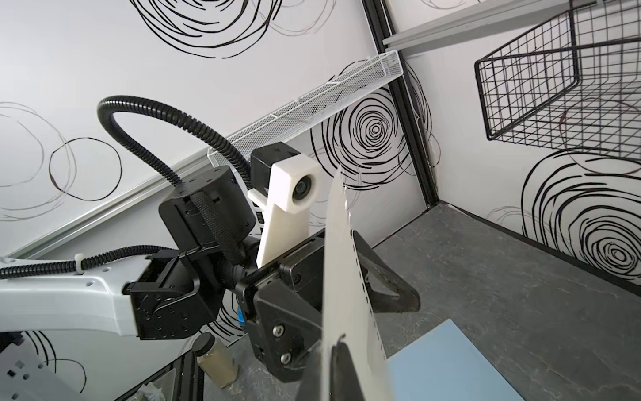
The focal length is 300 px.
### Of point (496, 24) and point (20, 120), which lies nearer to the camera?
point (496, 24)

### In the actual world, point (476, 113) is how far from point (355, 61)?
roughly 299 millimetres

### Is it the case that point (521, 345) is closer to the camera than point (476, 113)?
yes

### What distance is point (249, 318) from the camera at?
roughly 221 millimetres

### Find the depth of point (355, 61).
roughly 705 millimetres

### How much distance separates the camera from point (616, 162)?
roughly 413 millimetres

